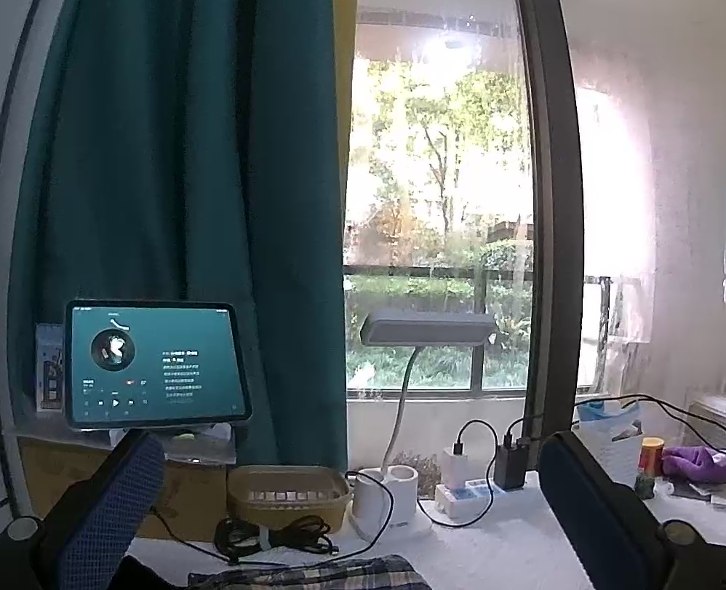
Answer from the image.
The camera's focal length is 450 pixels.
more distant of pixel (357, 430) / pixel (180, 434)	pixel (357, 430)
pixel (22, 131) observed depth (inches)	18
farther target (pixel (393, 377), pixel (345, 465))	pixel (393, 377)
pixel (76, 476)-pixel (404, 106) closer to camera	pixel (76, 476)
